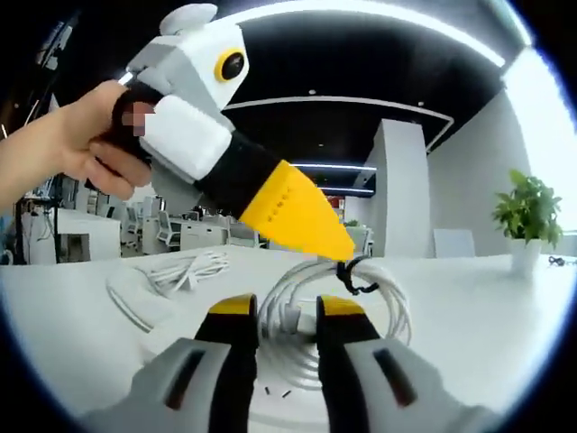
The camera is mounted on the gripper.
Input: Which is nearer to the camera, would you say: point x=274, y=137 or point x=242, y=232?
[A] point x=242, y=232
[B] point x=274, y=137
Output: A
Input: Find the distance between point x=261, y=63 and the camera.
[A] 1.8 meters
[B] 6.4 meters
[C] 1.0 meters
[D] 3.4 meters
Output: A
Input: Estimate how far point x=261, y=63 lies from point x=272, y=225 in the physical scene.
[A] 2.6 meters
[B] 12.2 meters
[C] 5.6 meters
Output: A
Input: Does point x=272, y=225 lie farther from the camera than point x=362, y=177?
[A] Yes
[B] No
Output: B
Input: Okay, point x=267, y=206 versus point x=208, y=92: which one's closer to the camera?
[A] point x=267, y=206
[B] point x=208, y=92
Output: A
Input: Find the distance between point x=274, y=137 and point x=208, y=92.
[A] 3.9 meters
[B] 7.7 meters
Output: A
